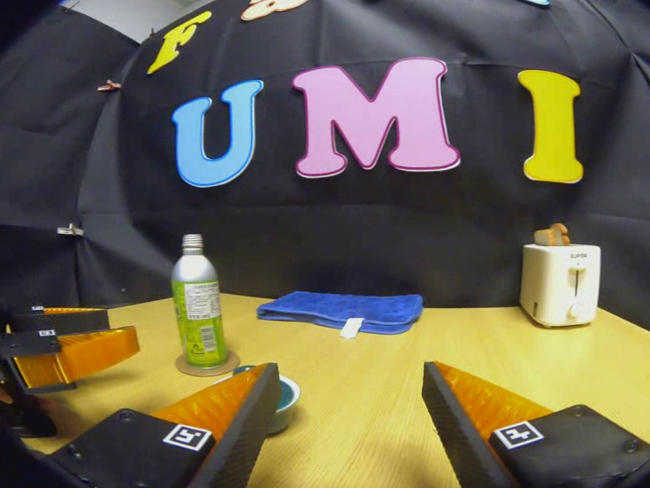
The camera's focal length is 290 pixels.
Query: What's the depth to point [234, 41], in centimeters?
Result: around 66.8 centimeters
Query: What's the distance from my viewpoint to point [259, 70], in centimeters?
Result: around 65.5 centimeters
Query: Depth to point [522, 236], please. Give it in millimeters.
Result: around 510 millimeters
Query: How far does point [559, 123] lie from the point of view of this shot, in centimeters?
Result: around 39.7 centimeters
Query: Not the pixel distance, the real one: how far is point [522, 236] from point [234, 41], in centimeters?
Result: around 105.2 centimeters
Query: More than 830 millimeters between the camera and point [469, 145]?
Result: no
